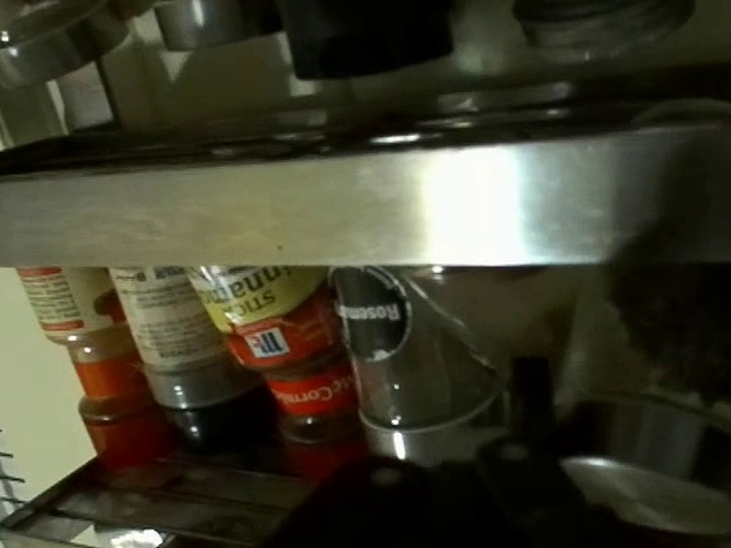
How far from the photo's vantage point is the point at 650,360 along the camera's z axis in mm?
151

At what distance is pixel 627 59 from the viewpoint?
0.713ft

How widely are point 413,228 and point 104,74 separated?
195mm

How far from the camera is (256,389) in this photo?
30.2 cm

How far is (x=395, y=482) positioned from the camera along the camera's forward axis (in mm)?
115

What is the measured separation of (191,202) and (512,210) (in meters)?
0.084

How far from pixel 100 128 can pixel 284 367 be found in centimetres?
13.7

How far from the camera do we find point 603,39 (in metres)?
0.186

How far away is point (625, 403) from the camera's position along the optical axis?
0.482ft

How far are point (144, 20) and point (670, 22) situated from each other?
191 mm

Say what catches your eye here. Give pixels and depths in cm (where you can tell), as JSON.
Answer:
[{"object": "red-labelled cinnamon jar", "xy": [286, 336], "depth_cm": 25.1}, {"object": "clear glass jar", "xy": [661, 330]}, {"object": "rosemary jar", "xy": [424, 360], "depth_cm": 23.2}]

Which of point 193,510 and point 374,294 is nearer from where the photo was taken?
point 374,294

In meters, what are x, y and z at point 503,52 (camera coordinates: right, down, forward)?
(0.039, -0.062, 0.236)

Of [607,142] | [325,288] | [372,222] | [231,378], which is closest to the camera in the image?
[607,142]

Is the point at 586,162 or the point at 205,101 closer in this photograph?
the point at 586,162

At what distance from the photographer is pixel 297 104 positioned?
28.6 centimetres

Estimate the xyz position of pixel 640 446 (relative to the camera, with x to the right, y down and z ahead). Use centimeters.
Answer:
(4.8, 3.0, 14.1)

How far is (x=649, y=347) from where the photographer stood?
15.3 cm
